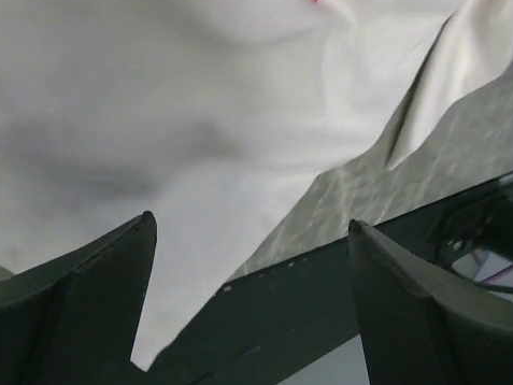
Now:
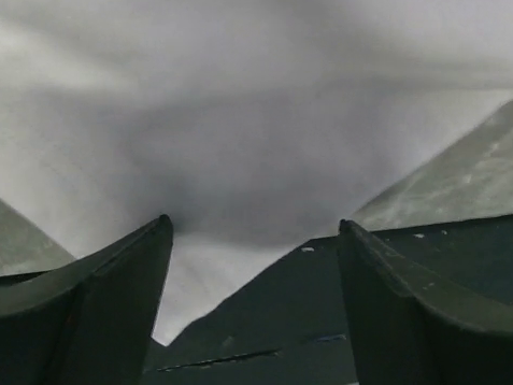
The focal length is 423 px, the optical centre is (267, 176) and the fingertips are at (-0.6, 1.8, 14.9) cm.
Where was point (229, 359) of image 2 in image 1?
out of view
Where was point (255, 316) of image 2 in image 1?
[199, 345]
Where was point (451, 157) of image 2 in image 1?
[298, 212]
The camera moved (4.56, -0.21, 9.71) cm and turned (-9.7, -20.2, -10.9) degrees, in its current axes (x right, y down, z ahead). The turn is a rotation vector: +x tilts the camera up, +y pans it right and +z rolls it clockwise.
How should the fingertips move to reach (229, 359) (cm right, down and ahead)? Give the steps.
Same point in image 1: out of view, so can't triangulate
Estimated depth ≈ 20.4 cm
Right of the camera = (x - centre x) * depth / focal length = (229 - 267) * 20.4 / 423 = -1.8 cm
Down from the camera = (y - centre y) * depth / focal length = (359 - 176) * 20.4 / 423 = 8.8 cm
From the fingertips = (right, down, depth) - fingertips = (-1.8, 8.8, 20.4) - (-0.6, 1.8, 14.9) = (-1.2, 7.0, 5.5) cm
Would the fingertips close on that exact spot? no
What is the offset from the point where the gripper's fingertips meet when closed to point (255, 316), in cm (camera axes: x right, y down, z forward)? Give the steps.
Same point in image 1: (199, 345)
Lens distortion: small
Without the rotation = (199, 345) rotated by (9.7, 20.2, 10.9) degrees = (326, 265)
Disparity in x = 326 - 255 = 71 px
Pixels from centre = 326 - 267 = 59 px
Depth = (focal length * move right - pixels from centre * move ahead) / disparity = (423 * 4.56 - 59 * 9.71) / 71 = (1928.88 - 572.89) / 71 = 1355.99 / 71 = 19.1 cm
Right of the camera = (x - centre x) * depth / focal length = (255 - 267) * 19.1 / 423 = -0.5 cm
Down from the camera = (y - centre y) * depth / focal length = (316 - 176) * 19.1 / 423 = 6.3 cm
From the fingertips = (right, down, depth) - fingertips = (-0.5, 6.3, 19.1) - (-0.6, 1.8, 14.9) = (0.1, 4.5, 4.2) cm
Would the fingertips close on that exact spot? no
